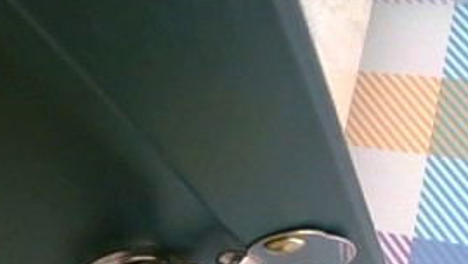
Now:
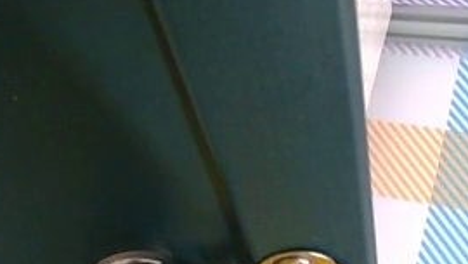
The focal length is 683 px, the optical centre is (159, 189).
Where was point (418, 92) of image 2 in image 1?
[412, 41]
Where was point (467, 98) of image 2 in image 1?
[462, 44]
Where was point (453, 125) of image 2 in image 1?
[449, 73]
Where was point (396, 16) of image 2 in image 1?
out of view
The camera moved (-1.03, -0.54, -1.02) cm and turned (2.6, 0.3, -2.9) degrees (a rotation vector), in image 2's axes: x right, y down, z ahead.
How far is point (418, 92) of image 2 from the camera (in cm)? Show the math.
Same point in image 1: (412, 41)
Lens distortion: small
Without the rotation = (412, 41) rotated by (-2.6, -0.3, 2.9) degrees = (412, 86)
Parallax in x = 412 − 418 = -6 px, too small to triangulate
Depth by eye ≈ 76.4 cm
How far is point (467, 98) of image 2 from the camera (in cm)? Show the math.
Same point in image 1: (462, 44)
Lens distortion: small
Without the rotation = (462, 44) rotated by (-2.6, -0.3, 2.9) degrees = (461, 92)
Parallax in x = 461 − 467 = -6 px, too small to triangulate
Depth by eye ≈ 74.2 cm
